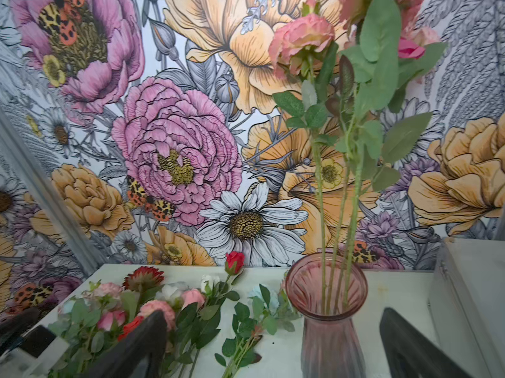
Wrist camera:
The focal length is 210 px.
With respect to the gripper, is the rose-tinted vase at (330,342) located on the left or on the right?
right

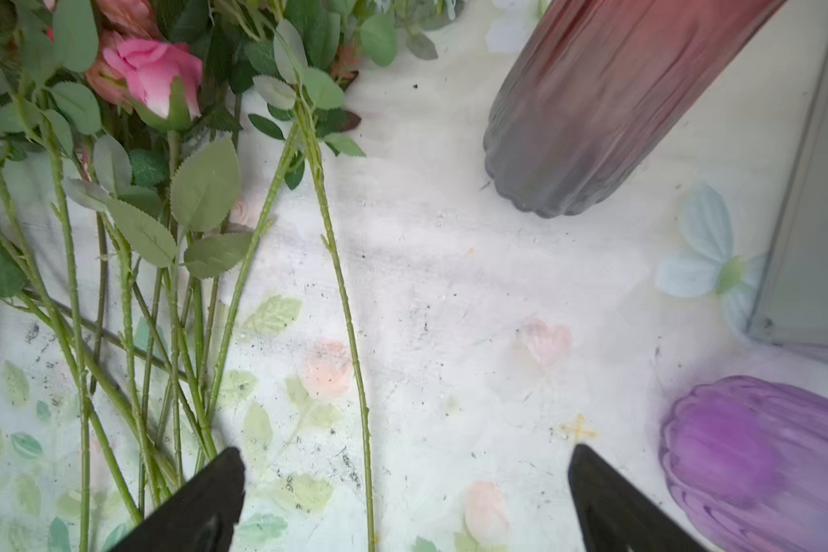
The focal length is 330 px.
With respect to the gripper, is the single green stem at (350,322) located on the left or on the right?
left

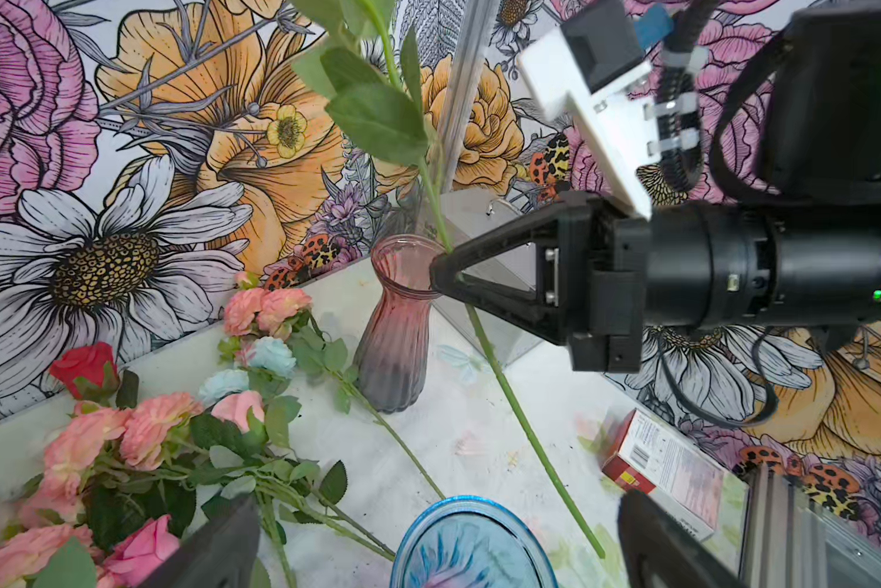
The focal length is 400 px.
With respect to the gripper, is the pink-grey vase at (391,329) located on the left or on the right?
left

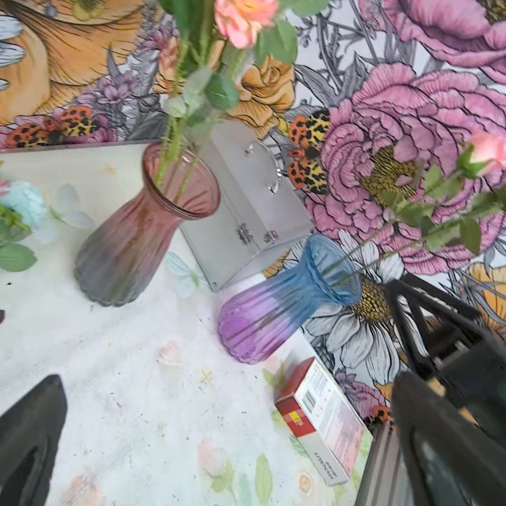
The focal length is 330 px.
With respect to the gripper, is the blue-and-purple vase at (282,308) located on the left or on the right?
right

